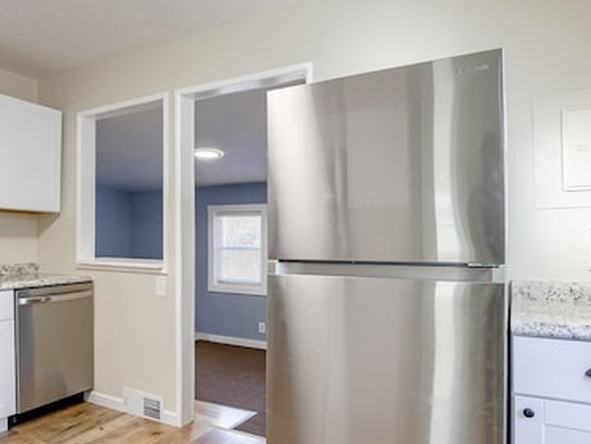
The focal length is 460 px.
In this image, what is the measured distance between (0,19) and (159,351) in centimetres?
216

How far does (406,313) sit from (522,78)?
3.90 ft

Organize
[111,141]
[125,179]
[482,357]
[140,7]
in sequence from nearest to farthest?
[482,357], [140,7], [111,141], [125,179]

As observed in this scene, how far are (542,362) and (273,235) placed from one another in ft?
2.91

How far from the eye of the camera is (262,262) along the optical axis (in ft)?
20.7

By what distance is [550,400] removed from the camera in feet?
4.70

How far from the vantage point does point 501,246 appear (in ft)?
4.59

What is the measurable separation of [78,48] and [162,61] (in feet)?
1.88

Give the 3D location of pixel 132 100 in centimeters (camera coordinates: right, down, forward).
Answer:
(-110, -81, 293)

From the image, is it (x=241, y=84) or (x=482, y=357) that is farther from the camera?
(x=241, y=84)

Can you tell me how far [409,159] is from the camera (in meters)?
1.50

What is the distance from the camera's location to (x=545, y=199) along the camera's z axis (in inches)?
79.2

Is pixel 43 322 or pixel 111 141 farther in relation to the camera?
pixel 111 141

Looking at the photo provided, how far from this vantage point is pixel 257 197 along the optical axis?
647 centimetres

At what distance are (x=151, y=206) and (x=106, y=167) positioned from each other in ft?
6.07

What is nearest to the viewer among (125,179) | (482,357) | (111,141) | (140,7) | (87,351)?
(482,357)

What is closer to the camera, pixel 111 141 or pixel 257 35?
pixel 257 35

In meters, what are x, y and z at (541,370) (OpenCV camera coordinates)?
(0.69, 0.43, 1.45)

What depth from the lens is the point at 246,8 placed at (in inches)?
98.6

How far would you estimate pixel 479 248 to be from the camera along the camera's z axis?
55.7 inches

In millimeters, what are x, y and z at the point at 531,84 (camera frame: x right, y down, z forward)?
(907, -539, 2054)

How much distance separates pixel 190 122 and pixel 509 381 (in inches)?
87.3

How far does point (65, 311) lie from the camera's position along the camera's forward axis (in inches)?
110
